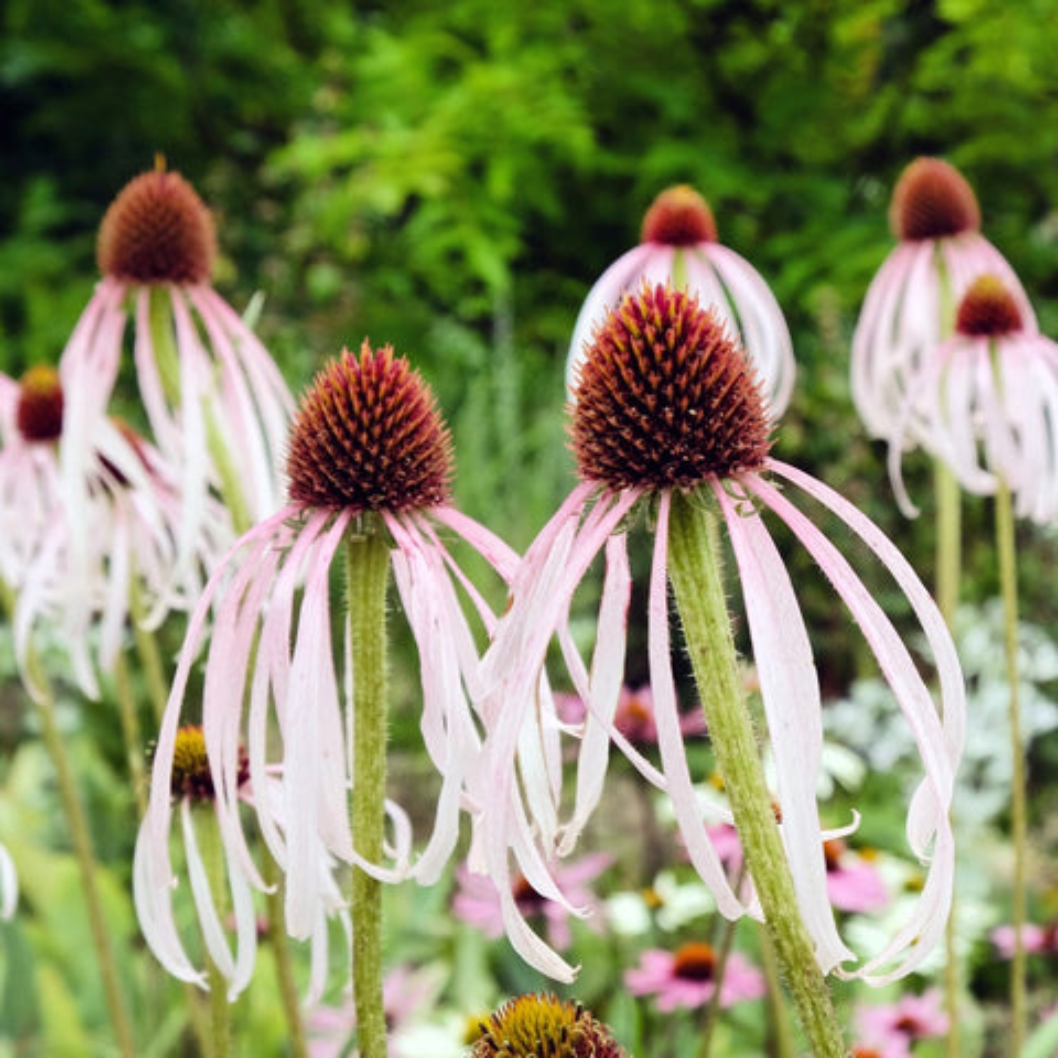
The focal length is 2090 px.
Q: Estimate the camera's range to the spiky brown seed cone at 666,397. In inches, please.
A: approximately 12.4 in
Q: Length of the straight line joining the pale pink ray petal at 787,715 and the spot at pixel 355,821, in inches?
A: approximately 2.9 in
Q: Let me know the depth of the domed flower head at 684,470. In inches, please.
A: approximately 12.1 in
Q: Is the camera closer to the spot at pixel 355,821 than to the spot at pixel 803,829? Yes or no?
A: no
